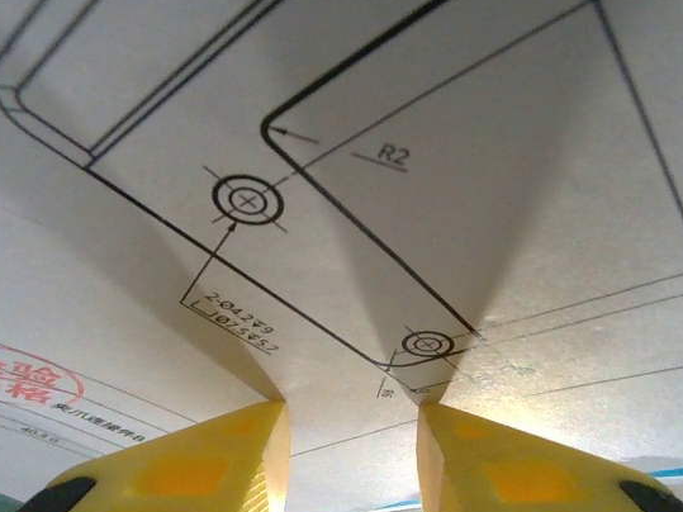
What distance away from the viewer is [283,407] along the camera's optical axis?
0.285 feet

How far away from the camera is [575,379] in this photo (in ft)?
0.256

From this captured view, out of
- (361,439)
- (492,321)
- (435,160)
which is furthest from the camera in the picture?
(361,439)

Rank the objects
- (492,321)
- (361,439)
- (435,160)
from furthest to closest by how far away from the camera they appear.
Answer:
(361,439) > (492,321) > (435,160)

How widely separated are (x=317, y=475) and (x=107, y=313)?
7.2 cm

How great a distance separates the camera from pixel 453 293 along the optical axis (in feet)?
0.209

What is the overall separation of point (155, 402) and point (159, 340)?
0.079 feet

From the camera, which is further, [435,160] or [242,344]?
[242,344]

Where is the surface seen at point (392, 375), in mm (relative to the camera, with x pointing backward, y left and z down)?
(-81, -8, 19)

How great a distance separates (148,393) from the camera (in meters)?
0.091

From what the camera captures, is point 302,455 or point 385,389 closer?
point 385,389

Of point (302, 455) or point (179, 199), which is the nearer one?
point (179, 199)

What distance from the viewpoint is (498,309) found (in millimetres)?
66

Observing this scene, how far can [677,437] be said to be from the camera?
9.1 centimetres

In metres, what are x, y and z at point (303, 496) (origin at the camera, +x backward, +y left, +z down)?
(-0.134, 0.010, 0.064)

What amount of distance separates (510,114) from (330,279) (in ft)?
0.096

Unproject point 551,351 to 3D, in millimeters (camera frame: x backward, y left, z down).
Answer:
(-73, -31, 14)

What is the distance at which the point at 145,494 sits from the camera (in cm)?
6.3

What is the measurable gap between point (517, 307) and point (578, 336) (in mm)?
12

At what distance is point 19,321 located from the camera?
7.4 cm

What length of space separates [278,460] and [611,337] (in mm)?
54

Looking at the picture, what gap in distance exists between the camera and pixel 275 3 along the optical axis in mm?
37
